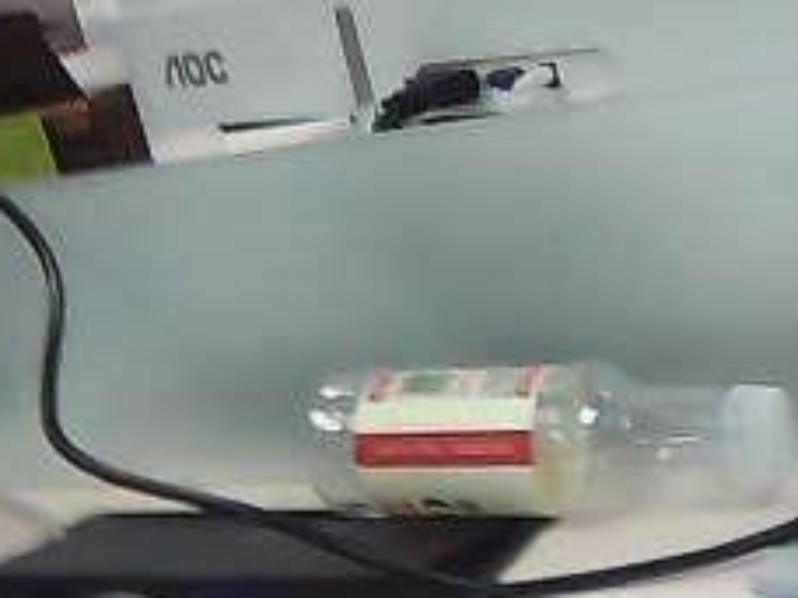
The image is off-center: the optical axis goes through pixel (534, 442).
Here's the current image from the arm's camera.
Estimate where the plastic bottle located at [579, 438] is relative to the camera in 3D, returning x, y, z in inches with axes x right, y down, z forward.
[0.7, -0.1, 25.4]
